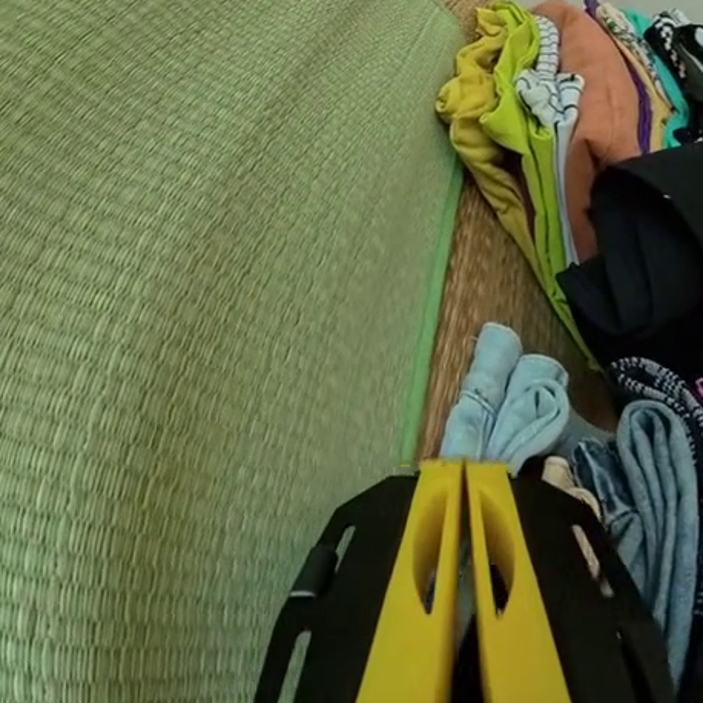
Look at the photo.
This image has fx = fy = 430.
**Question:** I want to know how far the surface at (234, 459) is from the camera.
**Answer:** 5.7 in

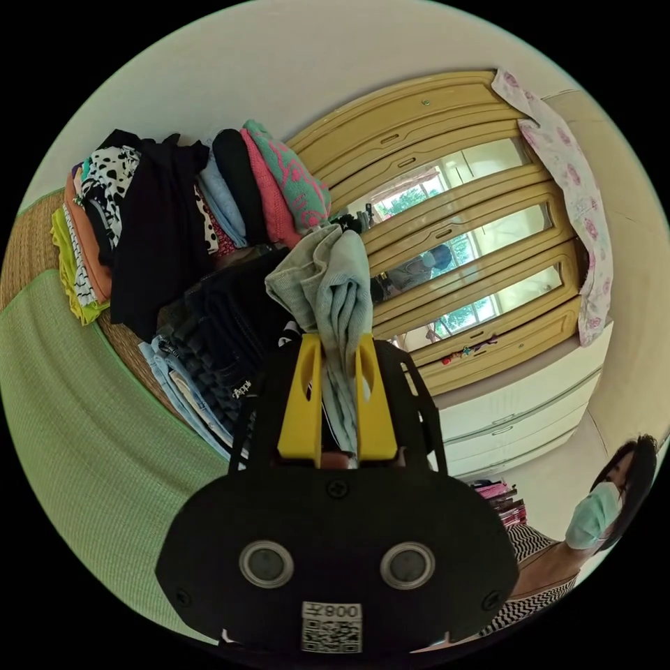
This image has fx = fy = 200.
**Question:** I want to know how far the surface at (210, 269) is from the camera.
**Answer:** 15.1 in

